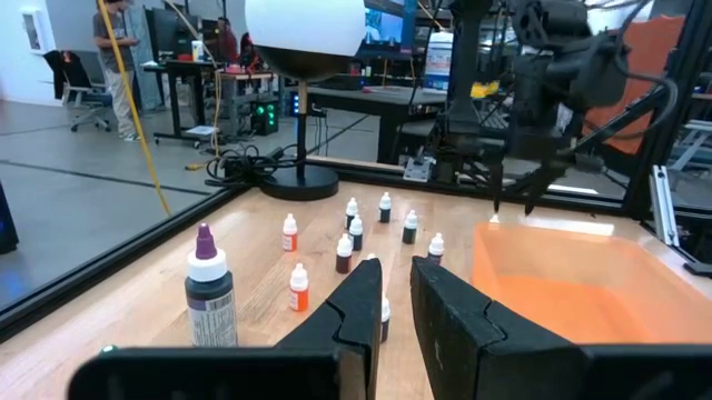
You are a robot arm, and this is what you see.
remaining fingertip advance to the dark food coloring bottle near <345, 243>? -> 28.6 centimetres.
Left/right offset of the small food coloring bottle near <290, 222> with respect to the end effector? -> Looks like 10.0 centimetres to the left.
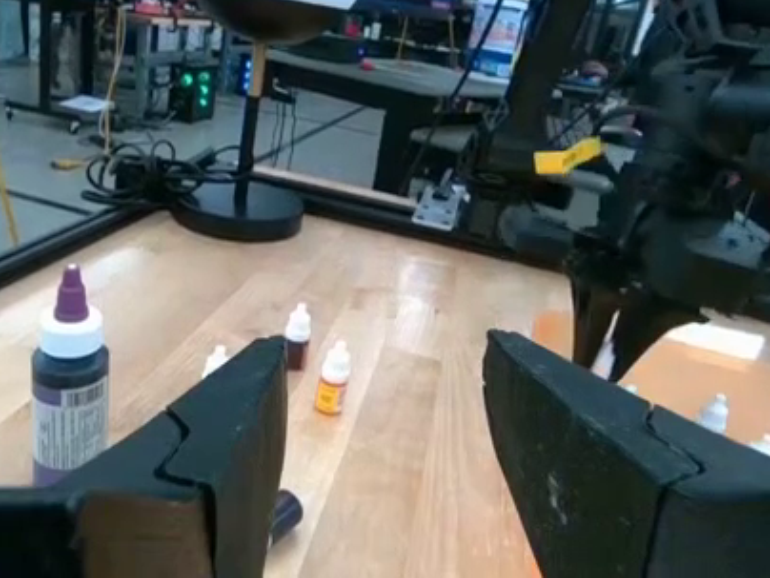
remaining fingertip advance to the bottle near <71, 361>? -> 14.4 centimetres.
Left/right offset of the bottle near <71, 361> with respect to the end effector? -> Looks like 12.4 centimetres to the left.
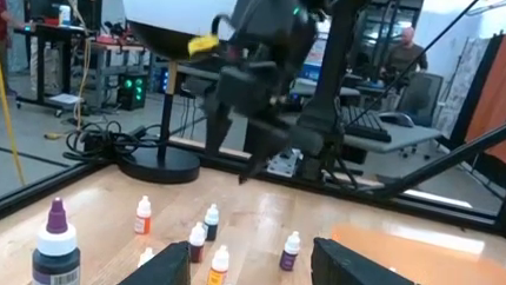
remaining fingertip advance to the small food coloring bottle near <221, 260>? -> 24.9 centimetres.
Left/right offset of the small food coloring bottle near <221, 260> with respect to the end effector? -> Looks like 0.2 centimetres to the left.
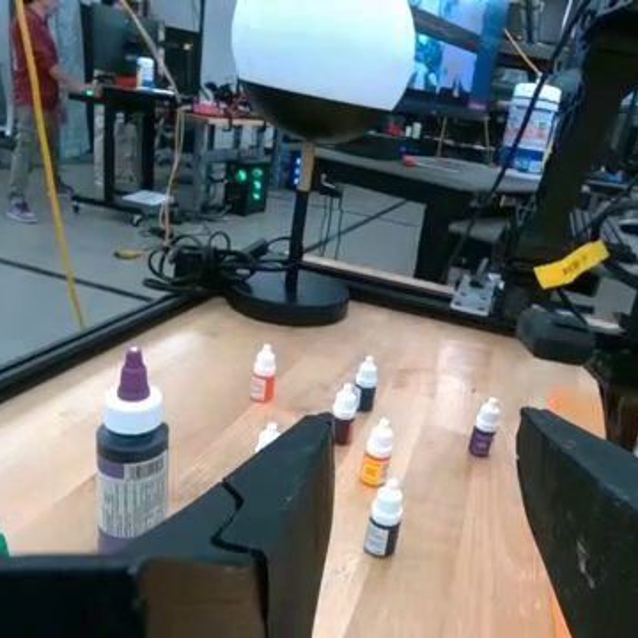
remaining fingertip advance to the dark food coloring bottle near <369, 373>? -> 35.5 centimetres.
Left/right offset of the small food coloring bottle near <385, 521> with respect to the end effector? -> Looks like 0.1 centimetres to the left.
